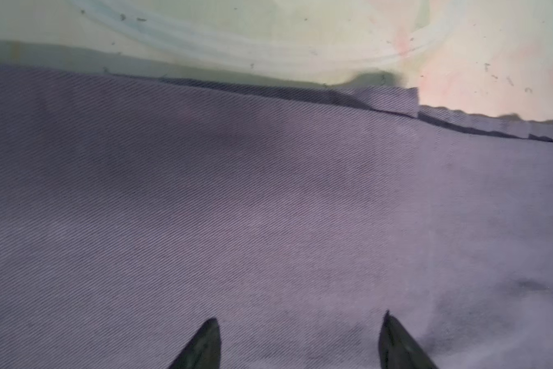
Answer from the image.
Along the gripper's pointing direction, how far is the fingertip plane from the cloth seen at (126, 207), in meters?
0.061 m
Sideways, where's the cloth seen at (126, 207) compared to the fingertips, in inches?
Left by 3.8 in
